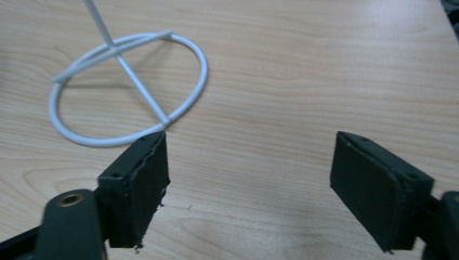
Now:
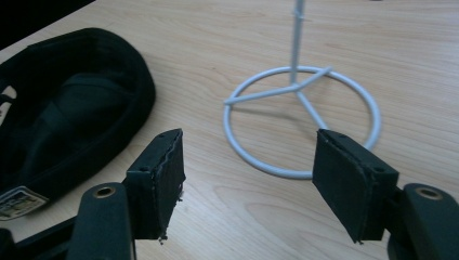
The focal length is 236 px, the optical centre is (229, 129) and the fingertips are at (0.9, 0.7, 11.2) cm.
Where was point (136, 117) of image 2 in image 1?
out of view
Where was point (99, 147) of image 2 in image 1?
out of view
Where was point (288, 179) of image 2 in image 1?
[107, 148]
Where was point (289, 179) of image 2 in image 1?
[109, 148]
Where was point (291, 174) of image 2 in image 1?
[111, 143]
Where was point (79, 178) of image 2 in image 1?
out of view
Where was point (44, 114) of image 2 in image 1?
out of view
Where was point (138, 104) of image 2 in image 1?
out of view
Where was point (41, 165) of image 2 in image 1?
out of view
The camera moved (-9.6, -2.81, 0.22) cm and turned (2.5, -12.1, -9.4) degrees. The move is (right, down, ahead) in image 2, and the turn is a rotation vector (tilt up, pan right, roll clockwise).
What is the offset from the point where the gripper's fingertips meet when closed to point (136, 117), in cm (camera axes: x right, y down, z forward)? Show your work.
Same point in image 1: out of view, so can't triangulate
Depth by eye ~ 22.4 cm
Right of the camera = (x - centre x) * depth / focal length = (136 - 229) * 22.4 / 236 = -8.8 cm
Down from the camera = (y - centre y) * depth / focal length = (117 - 129) * 22.4 / 236 = -1.1 cm
From the fingertips = (right, down, depth) - fingertips = (-8.8, -1.1, 22.4) - (0.9, 0.7, 11.2) = (-9.7, -1.8, 11.2) cm
Between the fingers? no
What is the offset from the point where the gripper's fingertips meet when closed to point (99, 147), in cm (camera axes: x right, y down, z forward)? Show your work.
Same point in image 1: out of view, so can't triangulate
Depth by eye ~ 19.8 cm
Right of the camera = (x - centre x) * depth / focal length = (99 - 229) * 19.8 / 236 = -10.9 cm
Down from the camera = (y - centre y) * depth / focal length = (147 - 129) * 19.8 / 236 = 1.5 cm
From the fingertips = (right, down, depth) - fingertips = (-10.9, 1.5, 19.8) - (0.9, 0.7, 11.2) = (-11.8, 0.8, 8.6) cm
Between the fingers? no
